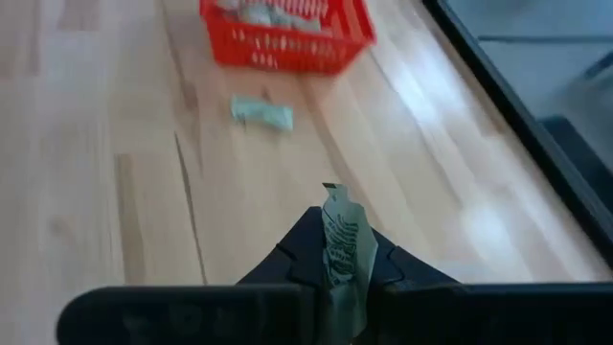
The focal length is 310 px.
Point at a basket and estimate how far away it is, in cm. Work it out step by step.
Pixel: (286, 38)
Edge pixels: (209, 37), (374, 37)
Size in pixels = 374 - 209 = 165 px
Real size ≈ 14.4 cm
Distance = focal length × real size / size in pixels = 310 × 14.4 / 165 = 27.1 cm
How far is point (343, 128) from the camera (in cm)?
29.1
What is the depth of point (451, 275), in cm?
24.9
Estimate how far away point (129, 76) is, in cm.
25.7
